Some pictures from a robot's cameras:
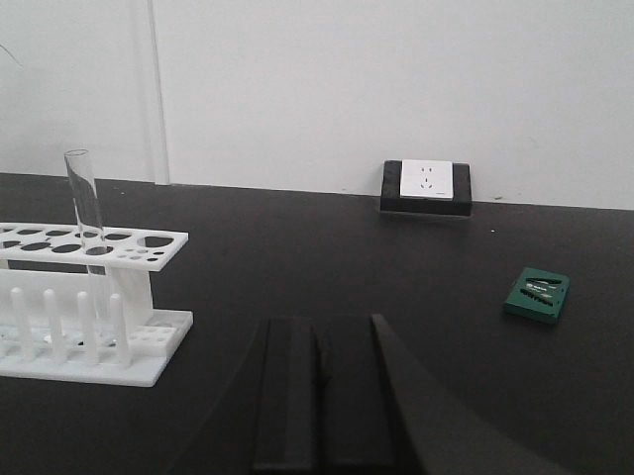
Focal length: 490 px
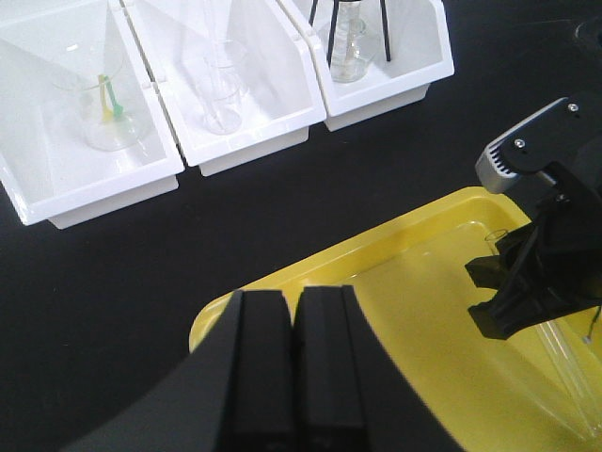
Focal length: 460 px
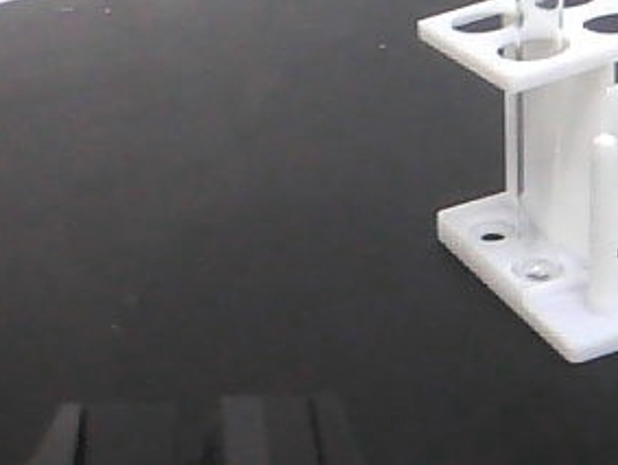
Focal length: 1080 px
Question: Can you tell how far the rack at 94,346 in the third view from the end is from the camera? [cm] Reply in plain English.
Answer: It's roughly 41.6 centimeters from the lens.

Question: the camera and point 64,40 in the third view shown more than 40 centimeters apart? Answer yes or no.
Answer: Yes

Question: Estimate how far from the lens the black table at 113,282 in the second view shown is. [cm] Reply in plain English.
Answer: I'd say 45.1 centimeters.

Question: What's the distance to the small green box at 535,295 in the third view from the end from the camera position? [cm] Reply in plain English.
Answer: The small green box at 535,295 in the third view from the end sits about 52.7 centimeters away.

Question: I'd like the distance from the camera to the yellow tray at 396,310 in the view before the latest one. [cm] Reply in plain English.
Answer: I'd say 42.3 centimeters.

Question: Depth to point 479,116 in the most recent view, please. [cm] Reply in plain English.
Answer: I'd say 55.5 centimeters.

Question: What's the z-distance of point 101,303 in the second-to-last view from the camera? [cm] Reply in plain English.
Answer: I'd say 43.9 centimeters.

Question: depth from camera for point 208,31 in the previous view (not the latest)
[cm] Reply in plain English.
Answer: Maybe 59.9 centimeters.

